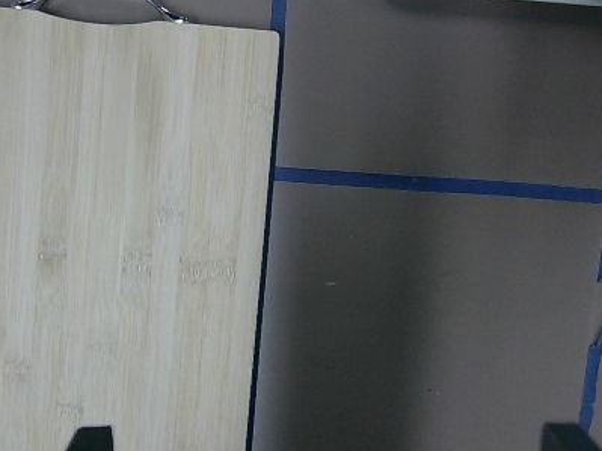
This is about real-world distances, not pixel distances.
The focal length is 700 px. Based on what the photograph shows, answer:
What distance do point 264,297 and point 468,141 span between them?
17.7 cm

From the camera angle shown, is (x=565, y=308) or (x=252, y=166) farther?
(x=565, y=308)

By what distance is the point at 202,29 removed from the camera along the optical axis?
450mm

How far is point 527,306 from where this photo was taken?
0.501 meters

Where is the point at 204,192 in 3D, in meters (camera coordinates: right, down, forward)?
(-0.065, -0.022, 0.467)

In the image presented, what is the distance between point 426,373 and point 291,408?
98 mm

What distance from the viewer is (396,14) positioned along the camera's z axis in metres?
0.467

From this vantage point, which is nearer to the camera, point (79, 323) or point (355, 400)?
point (79, 323)

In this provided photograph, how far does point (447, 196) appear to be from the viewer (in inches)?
19.21

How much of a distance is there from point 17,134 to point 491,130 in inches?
12.57

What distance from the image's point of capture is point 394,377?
0.506m

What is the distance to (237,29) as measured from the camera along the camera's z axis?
1.482 feet

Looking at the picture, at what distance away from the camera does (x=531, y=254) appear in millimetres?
496

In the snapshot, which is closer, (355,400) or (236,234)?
(236,234)

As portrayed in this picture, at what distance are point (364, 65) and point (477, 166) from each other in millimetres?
104

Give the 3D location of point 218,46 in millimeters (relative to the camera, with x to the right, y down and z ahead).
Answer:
(-54, -118, 452)

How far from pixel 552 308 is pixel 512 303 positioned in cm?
2.9

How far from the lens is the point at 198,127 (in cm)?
46.0

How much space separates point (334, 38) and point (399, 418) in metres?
0.271

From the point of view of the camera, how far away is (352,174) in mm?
483

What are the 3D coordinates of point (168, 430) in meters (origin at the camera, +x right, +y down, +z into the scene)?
(-0.093, 0.143, 0.492)
